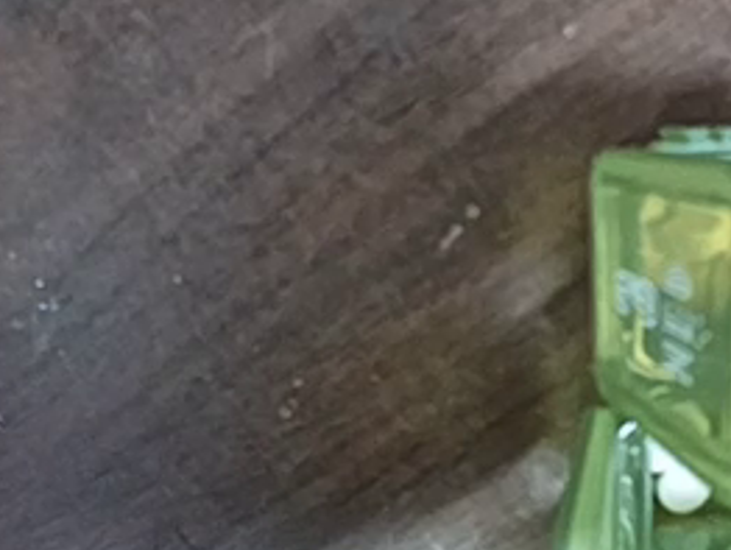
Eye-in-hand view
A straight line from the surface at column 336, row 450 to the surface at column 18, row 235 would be 5.6 cm long.
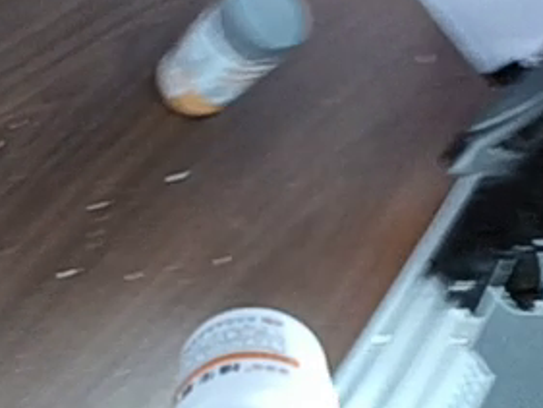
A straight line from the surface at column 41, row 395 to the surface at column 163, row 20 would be 28.0 cm long.
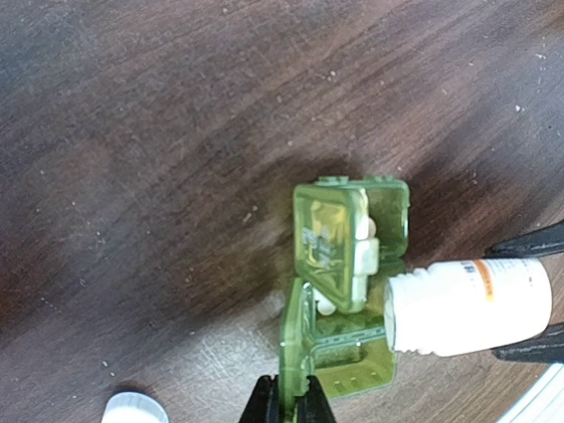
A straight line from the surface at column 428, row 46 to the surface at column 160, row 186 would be 13.7 cm long.
